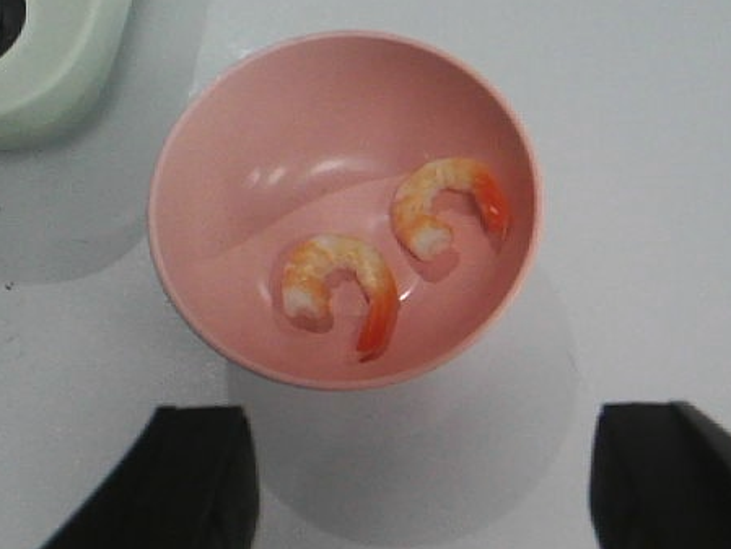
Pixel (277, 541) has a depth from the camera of 29.6 centimeters.
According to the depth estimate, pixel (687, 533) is 8.8 centimeters from the camera.
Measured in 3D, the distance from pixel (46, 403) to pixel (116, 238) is 7.1 centimeters.
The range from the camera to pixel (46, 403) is 31.8 centimeters.
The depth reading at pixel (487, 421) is 30.6 centimeters.
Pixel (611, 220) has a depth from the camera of 33.1 centimeters.
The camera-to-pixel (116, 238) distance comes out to 34.1 centimeters.
